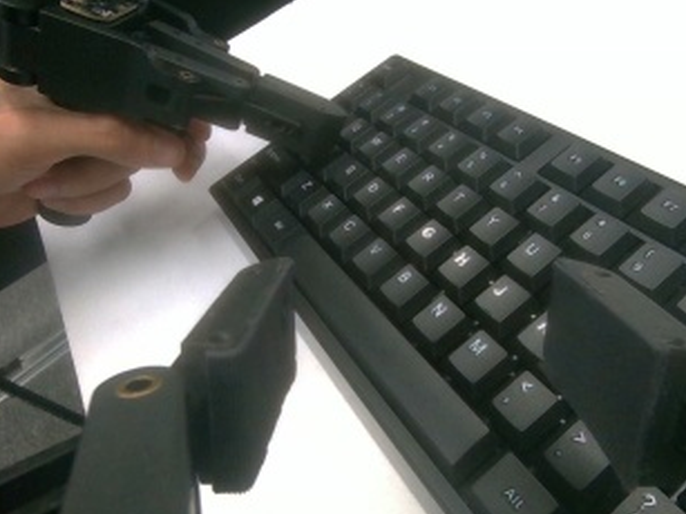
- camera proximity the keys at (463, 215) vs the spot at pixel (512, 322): The spot at pixel (512, 322)
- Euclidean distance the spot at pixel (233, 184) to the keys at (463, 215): 0.122 meters
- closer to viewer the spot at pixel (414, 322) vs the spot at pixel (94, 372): The spot at pixel (414, 322)
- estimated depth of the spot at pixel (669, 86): 0.212 meters
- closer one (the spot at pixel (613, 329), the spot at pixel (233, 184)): The spot at pixel (613, 329)
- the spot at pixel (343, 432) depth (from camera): 0.166 meters
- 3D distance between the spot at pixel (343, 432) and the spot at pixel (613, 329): 0.113 meters
